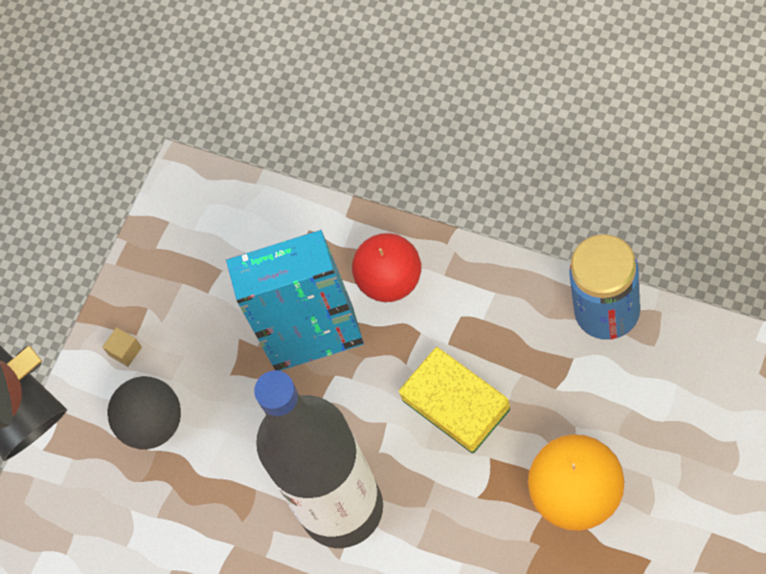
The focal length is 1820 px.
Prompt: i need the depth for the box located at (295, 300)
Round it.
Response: Approx. 1.6 metres

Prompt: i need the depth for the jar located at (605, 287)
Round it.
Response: Approx. 1.6 metres

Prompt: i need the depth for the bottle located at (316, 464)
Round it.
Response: Approx. 1.4 metres

